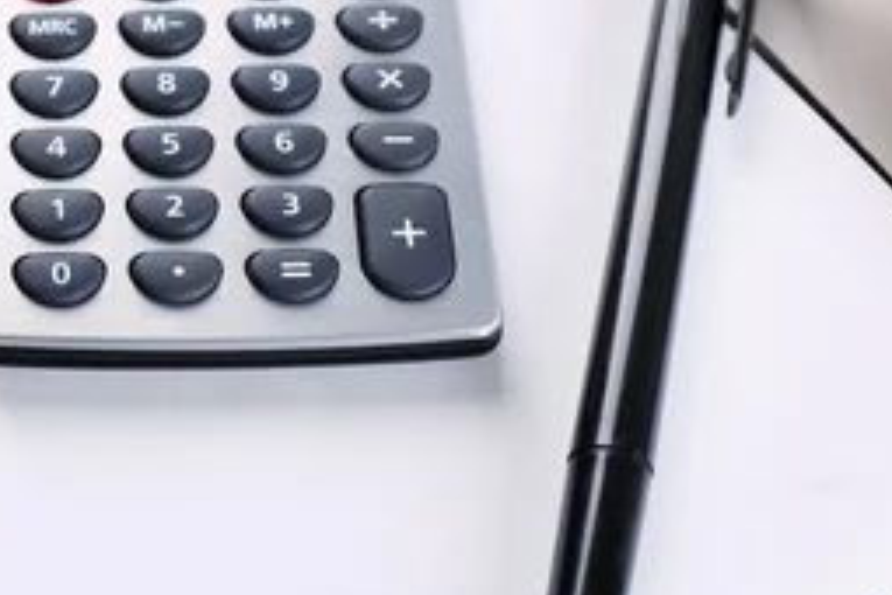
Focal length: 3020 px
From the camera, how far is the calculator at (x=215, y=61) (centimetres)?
38.5 cm
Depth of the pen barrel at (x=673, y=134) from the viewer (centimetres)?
37.5 cm
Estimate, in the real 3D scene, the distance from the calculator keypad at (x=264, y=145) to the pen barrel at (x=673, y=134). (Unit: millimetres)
51 mm
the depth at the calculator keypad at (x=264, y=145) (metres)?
0.375 m
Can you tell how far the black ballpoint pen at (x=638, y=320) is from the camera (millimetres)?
361 mm
